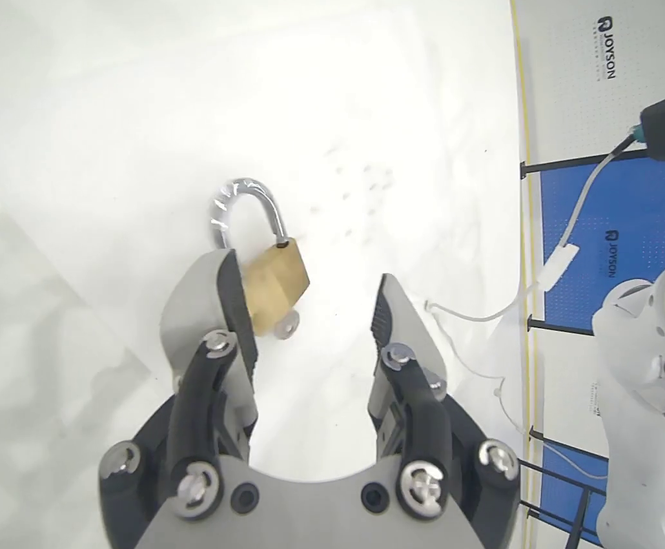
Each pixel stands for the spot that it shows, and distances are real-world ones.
the spot at (549, 93)–the spot at (399, 194) distance: 299 cm.
depth at the spot at (399, 194): 26 cm.
the spot at (189, 208) to the spot at (505, 57) dist: 50 cm.
dist the spot at (617, 42) to the spot at (74, 357): 317 cm.
camera-nearest of the spot at (189, 208) and the spot at (505, 57): The spot at (189, 208).
the spot at (617, 42) distance from lens: 197 cm.
the spot at (135, 293) z-depth: 13 cm.
